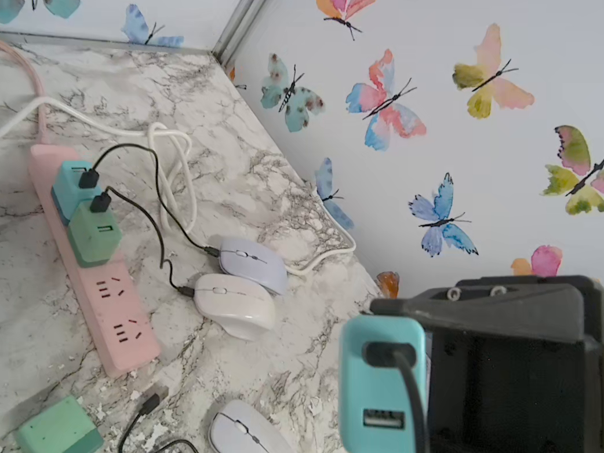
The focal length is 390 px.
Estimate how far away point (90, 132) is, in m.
0.475
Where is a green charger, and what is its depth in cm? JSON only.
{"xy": [57, 438], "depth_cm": 28.3}
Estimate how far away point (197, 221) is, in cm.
51.7
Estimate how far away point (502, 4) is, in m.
0.567
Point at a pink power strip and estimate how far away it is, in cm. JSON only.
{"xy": [111, 303], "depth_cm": 35.6}
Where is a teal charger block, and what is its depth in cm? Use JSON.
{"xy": [377, 422], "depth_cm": 11.5}
